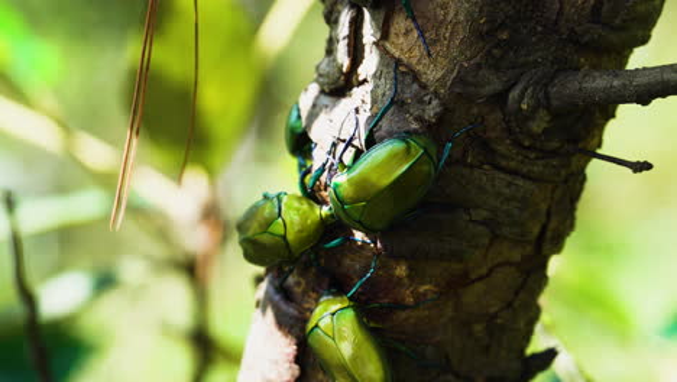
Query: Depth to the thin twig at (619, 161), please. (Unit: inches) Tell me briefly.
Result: Its depth is about 6.3 inches.
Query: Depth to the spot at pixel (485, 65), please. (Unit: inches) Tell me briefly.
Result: Its depth is about 6.4 inches.
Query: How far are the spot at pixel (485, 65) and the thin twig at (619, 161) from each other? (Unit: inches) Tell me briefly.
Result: Estimated: 1.2 inches.
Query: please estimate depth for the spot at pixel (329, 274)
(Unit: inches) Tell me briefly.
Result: It's about 7.1 inches away.
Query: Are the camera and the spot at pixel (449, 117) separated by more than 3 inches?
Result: yes
